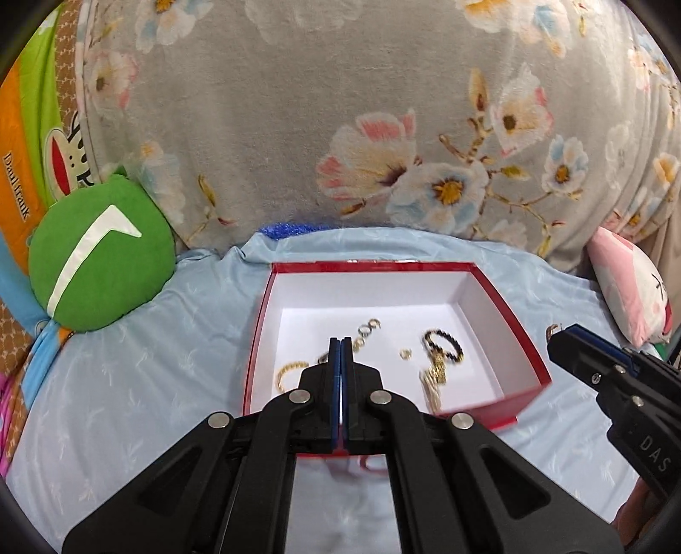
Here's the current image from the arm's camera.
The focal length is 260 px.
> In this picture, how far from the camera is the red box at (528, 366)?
25.1 cm
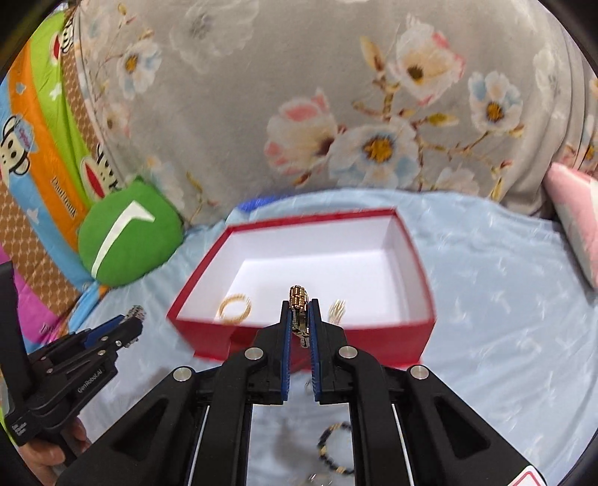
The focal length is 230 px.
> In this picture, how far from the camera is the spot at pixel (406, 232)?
31.5 cm
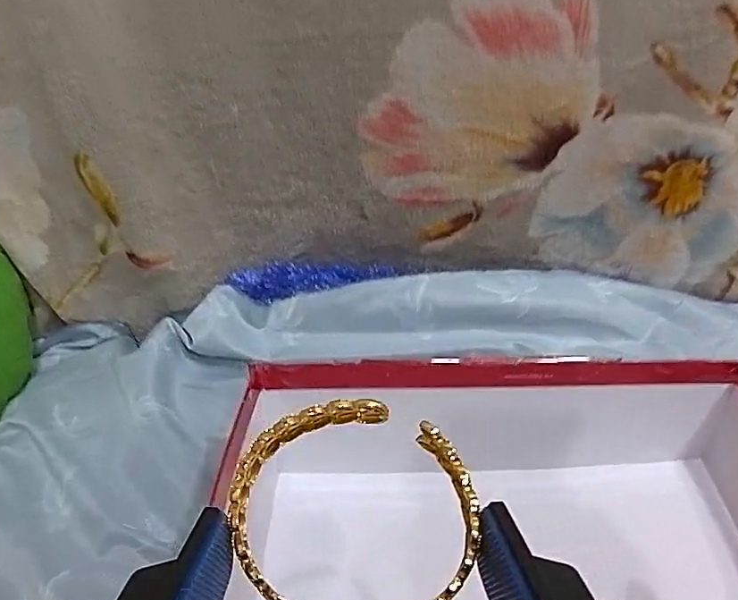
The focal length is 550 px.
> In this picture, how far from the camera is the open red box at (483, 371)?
31.3 cm
